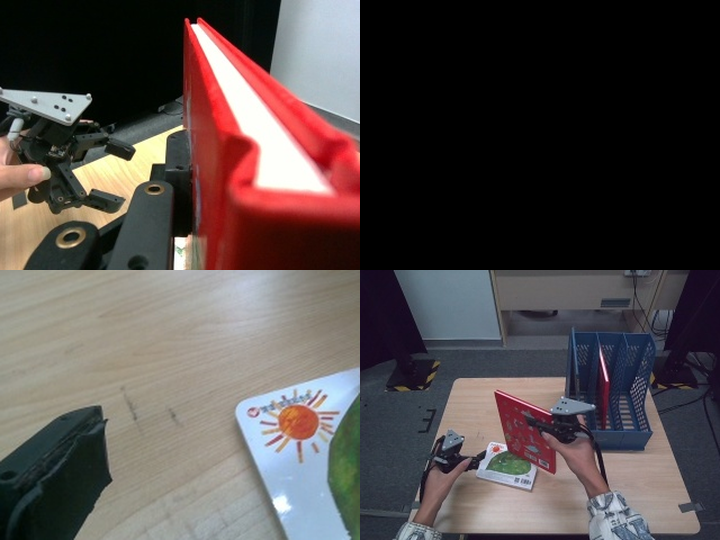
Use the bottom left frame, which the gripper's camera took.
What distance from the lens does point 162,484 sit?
0.17m

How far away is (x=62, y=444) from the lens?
8.1 centimetres

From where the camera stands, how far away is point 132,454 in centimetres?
18.5

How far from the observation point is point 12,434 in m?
0.20

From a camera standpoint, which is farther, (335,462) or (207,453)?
(207,453)

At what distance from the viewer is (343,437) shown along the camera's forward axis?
0.16m

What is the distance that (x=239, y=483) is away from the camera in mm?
166

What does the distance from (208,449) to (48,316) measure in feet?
0.59

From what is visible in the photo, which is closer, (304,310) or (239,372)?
(239,372)

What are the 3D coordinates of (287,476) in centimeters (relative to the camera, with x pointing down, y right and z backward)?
(3.5, 5.3, -15.4)

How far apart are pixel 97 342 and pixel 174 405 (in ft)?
0.28

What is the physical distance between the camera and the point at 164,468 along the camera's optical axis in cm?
17.8

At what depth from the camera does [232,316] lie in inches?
9.75

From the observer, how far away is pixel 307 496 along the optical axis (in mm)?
147

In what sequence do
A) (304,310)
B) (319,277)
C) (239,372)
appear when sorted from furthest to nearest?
1. (319,277)
2. (304,310)
3. (239,372)

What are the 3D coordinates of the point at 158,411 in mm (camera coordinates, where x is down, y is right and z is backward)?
(4, -12, -201)

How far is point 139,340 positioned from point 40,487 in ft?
0.61

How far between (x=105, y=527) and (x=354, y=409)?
14.5 cm

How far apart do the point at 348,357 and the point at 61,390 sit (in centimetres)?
19.6

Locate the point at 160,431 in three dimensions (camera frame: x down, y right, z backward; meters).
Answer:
(0.016, -0.011, -0.192)

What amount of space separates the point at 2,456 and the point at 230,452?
131 mm

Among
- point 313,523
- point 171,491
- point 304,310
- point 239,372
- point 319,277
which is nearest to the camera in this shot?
point 313,523

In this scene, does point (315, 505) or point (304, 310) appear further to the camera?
point (304, 310)
